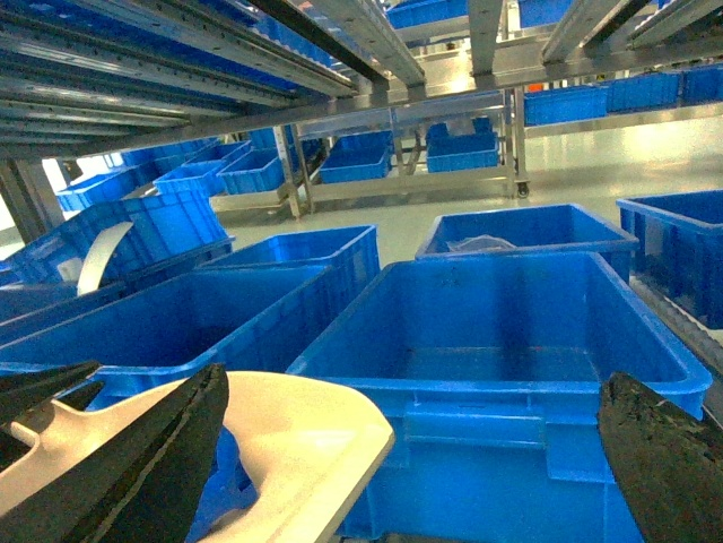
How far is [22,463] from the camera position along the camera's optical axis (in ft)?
0.845

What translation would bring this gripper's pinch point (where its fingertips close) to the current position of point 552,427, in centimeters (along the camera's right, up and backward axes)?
(12.7, -8.6, -23.2)

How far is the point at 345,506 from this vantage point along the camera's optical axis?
0.831ft

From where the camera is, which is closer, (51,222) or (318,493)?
(318,493)

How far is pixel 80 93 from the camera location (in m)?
0.684

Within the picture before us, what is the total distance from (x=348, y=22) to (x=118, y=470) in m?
0.566

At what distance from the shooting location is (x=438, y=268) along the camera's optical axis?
2.457 feet

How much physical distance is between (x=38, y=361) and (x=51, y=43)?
1.330 feet

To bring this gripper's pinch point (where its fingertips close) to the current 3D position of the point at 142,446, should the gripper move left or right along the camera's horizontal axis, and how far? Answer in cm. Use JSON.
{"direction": "left", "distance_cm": 4.5}

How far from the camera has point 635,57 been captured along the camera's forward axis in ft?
3.002

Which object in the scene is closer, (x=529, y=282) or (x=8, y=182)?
(x=529, y=282)

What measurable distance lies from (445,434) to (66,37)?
0.573m

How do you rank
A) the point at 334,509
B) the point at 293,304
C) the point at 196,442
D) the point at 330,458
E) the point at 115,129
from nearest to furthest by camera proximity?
the point at 196,442 < the point at 334,509 < the point at 330,458 < the point at 293,304 < the point at 115,129

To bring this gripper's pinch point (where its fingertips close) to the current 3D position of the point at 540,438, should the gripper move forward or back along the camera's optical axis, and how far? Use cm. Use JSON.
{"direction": "forward", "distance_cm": 22.4}

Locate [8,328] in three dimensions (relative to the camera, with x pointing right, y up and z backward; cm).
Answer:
(-55.7, -7.3, -69.0)

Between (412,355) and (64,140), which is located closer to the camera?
(412,355)

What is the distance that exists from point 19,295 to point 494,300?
0.967 meters

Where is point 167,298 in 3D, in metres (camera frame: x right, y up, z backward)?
(-0.380, -0.032, -0.845)

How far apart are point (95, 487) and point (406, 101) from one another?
1.081m

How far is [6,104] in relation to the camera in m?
0.701

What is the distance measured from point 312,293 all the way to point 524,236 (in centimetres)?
60.8

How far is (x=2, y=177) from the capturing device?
1.165m

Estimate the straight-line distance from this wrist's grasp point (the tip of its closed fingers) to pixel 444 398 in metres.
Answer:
0.264

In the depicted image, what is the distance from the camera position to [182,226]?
1170mm

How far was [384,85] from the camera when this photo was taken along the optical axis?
3.440 ft

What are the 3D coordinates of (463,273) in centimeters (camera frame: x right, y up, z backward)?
(15.4, 1.3, -74.1)

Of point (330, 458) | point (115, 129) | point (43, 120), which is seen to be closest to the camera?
point (330, 458)
